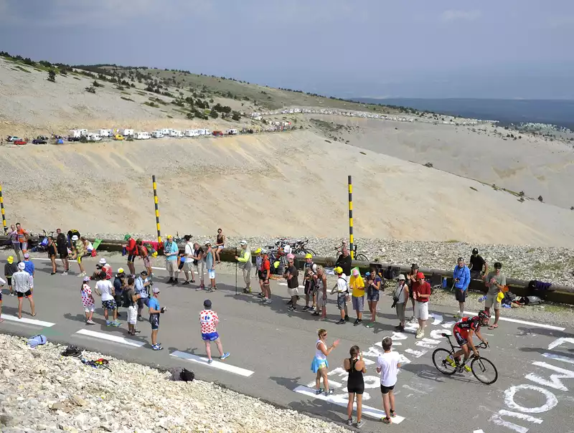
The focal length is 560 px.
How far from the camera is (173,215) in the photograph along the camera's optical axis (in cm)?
3434

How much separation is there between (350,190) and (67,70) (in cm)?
6039

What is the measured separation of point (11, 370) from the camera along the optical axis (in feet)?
34.0

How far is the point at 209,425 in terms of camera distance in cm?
921

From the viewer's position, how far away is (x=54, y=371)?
10648 mm

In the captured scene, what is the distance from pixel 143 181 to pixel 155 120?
16702 mm

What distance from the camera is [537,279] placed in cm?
1595

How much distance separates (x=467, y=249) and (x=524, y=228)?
2110 cm

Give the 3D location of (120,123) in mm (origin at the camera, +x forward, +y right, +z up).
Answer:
(51469, -15348, 8586)

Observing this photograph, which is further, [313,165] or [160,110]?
[160,110]

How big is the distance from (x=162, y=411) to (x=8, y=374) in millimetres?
2987

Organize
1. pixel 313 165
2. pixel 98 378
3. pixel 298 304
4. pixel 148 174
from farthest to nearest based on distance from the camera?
pixel 313 165
pixel 148 174
pixel 298 304
pixel 98 378

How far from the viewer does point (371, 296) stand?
46.5 ft

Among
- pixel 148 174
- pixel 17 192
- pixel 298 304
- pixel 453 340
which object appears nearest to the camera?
pixel 453 340

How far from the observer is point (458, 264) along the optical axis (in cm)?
1408

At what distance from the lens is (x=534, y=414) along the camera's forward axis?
32.8ft

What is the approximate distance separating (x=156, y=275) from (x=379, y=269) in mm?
7712

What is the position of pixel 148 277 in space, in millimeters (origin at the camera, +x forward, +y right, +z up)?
(14273, -3539, -1554)

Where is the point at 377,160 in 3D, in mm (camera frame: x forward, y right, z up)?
(53781, 8764, 5438)

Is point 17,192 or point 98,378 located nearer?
point 98,378

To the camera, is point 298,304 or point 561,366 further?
point 298,304

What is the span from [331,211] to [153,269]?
20602 millimetres

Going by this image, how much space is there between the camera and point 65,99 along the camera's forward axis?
52812 mm
